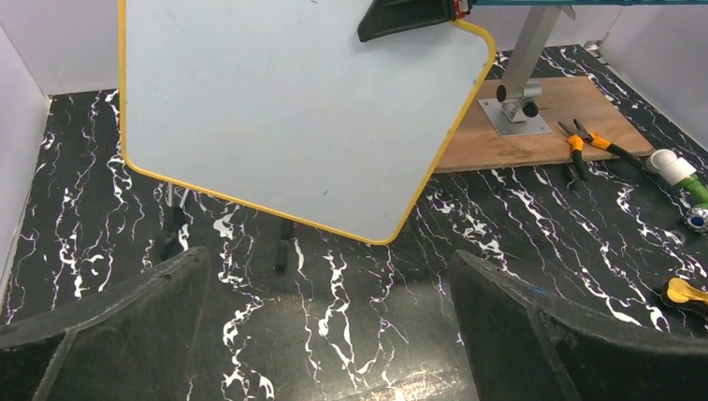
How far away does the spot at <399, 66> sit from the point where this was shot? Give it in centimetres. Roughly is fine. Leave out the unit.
39
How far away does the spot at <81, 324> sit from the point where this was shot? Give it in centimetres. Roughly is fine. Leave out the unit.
7
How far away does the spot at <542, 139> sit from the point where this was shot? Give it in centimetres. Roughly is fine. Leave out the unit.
70
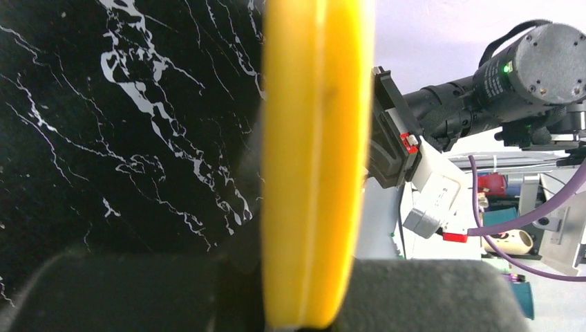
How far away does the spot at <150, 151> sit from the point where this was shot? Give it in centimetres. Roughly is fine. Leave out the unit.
23
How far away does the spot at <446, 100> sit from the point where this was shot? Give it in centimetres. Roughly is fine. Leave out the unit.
27
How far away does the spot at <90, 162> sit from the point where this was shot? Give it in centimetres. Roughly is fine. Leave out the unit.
19
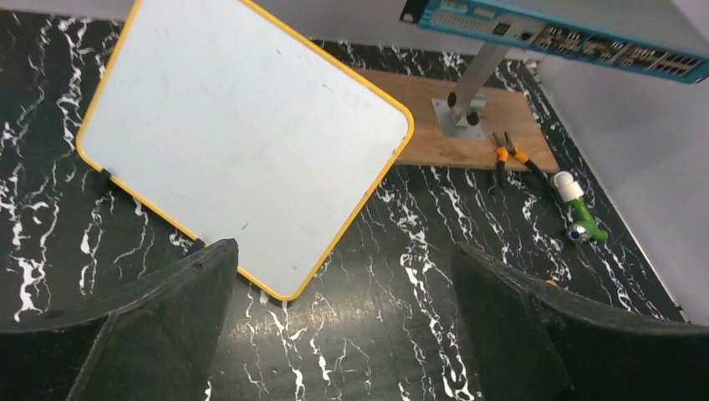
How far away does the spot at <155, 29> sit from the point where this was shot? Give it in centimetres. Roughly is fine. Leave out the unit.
41
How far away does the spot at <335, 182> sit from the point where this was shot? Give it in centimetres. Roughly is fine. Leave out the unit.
41
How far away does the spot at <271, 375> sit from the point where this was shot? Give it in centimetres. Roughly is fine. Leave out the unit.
43
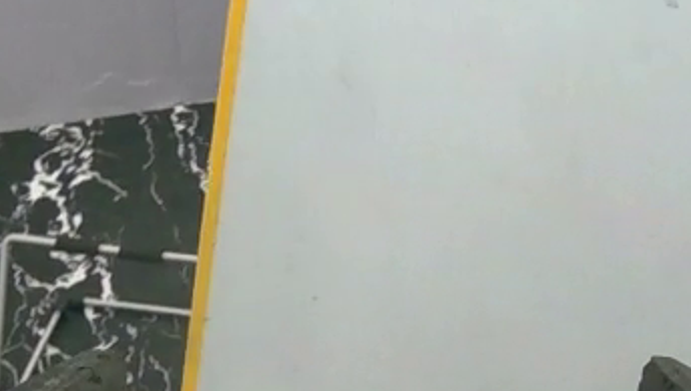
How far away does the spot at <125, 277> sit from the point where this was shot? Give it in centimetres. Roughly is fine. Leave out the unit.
67
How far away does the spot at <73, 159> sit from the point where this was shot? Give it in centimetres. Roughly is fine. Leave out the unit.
78
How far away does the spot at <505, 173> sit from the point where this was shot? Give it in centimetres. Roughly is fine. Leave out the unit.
36
